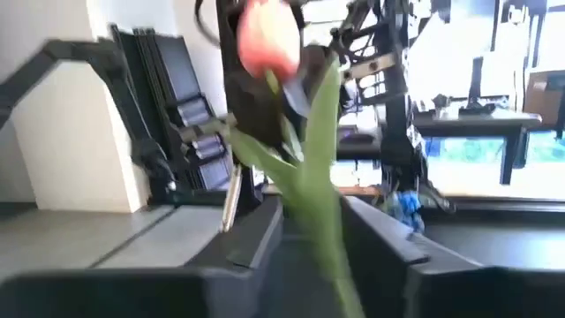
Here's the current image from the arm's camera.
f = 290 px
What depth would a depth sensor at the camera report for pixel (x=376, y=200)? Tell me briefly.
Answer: About 0.61 m.
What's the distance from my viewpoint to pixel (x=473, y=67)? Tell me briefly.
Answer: 1.24 m from the camera.
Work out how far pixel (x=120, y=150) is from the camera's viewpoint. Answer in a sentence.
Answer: Its depth is about 2.66 m.
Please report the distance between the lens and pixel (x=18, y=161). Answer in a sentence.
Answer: That's 2.92 m.
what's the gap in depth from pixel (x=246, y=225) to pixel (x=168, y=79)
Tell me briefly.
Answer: Approximately 2.64 m.
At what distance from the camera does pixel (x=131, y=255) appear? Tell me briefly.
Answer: About 2.05 m from the camera.
